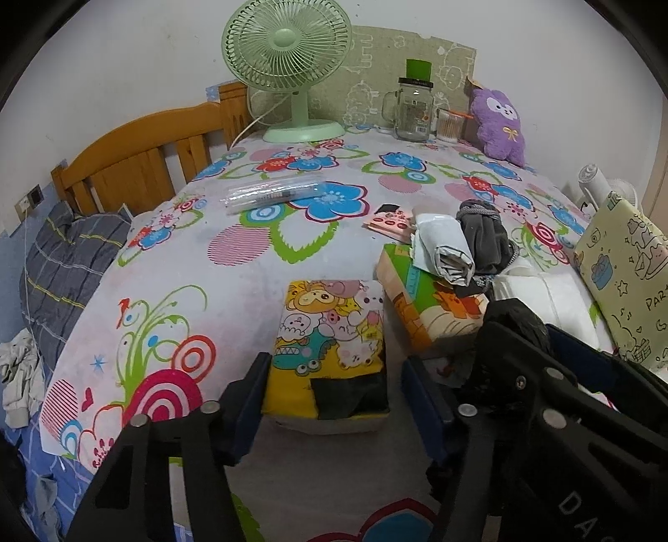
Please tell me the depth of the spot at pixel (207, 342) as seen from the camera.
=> about 138 millimetres
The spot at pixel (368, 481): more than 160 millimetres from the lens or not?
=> no
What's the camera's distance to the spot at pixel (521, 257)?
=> about 147 millimetres
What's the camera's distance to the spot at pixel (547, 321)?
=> about 115 millimetres
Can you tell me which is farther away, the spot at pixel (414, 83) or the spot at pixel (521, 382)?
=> the spot at pixel (414, 83)
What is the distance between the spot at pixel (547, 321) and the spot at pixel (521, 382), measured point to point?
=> about 67 millimetres
